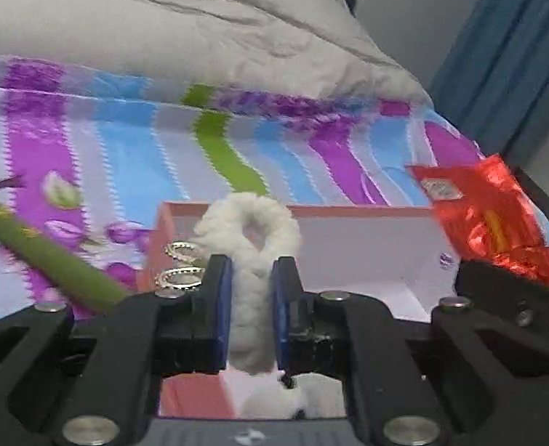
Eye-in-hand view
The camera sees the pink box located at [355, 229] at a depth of 57.1cm.
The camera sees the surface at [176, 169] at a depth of 67.7cm.
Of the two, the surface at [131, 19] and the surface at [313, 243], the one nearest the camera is the surface at [313, 243].
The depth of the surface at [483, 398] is 7.0cm.
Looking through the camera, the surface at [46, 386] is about 7.5cm away.
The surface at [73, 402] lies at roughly 6.7cm from the camera.
